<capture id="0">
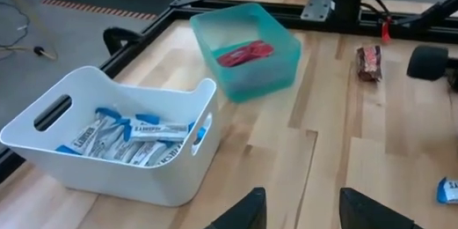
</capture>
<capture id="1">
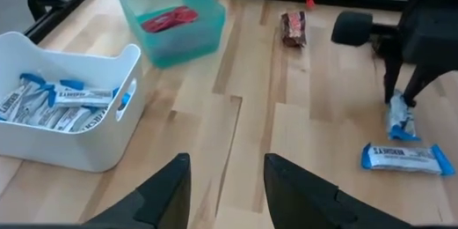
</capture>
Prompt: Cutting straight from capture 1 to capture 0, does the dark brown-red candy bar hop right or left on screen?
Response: right

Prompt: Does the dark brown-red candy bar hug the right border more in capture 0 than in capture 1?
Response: yes

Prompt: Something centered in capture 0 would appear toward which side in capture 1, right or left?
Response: left

